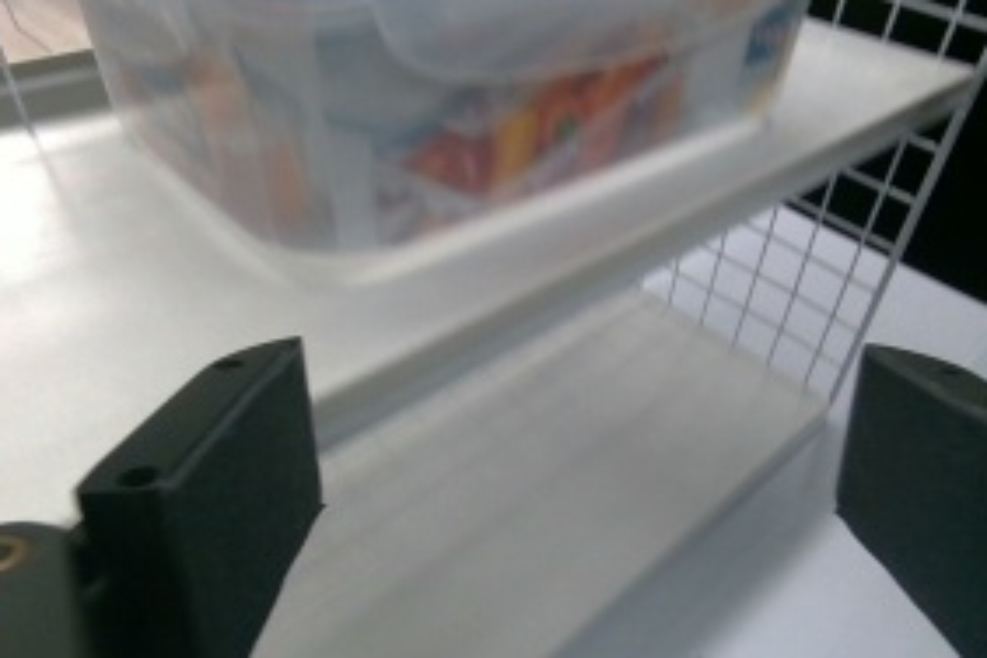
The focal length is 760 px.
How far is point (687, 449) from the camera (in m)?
0.401
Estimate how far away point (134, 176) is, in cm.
20.2
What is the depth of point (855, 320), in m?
0.520
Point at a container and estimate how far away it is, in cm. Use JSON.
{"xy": [365, 113], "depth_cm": 14.5}
